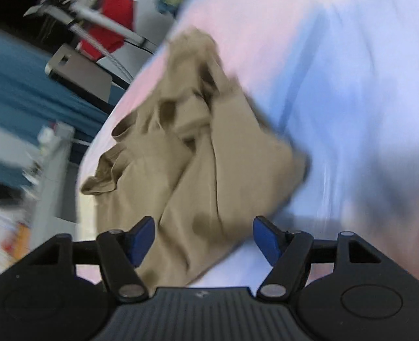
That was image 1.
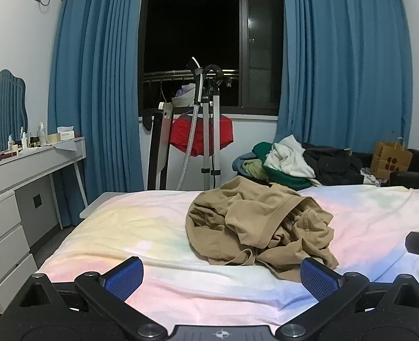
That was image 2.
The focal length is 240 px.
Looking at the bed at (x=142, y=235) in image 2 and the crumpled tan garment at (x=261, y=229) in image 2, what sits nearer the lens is the crumpled tan garment.
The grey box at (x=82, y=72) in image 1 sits 94.9 centimeters from the camera.
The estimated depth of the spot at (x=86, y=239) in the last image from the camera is 51.7 centimeters.
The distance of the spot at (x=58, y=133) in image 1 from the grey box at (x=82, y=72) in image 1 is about 99.1 centimeters.
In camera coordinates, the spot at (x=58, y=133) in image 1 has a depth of 168.6 centimeters.
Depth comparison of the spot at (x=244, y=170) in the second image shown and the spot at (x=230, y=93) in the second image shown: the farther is the spot at (x=230, y=93) in the second image shown.
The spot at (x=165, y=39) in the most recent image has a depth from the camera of 192.7 centimeters.
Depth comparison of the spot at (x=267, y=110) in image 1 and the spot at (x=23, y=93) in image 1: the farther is the spot at (x=23, y=93) in image 1.
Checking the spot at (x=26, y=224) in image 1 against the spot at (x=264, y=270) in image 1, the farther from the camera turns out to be the spot at (x=26, y=224) in image 1.
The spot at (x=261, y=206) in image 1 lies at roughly 16.1 centimeters from the camera.
